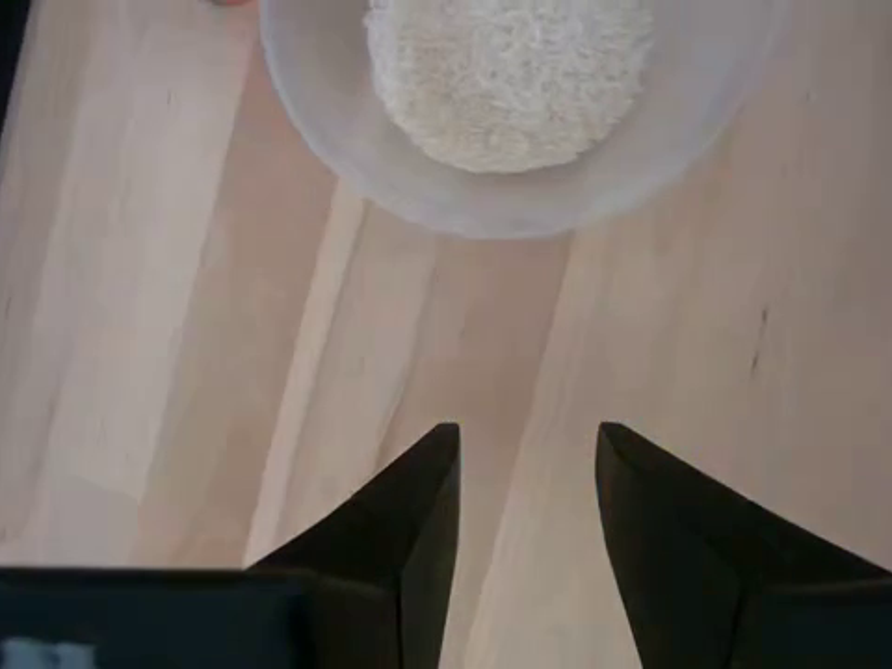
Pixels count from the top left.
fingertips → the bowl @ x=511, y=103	15 cm.
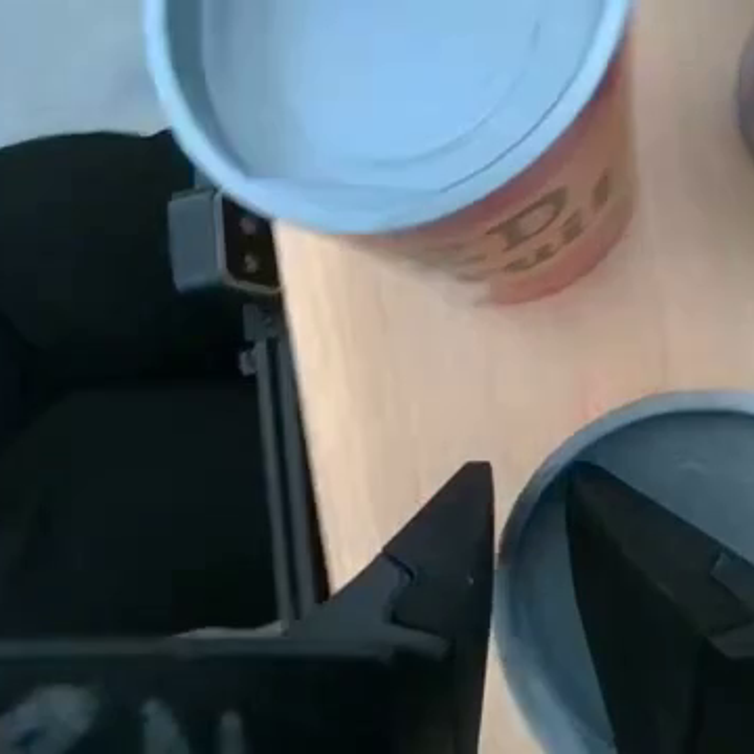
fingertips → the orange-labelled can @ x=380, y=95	6 cm.
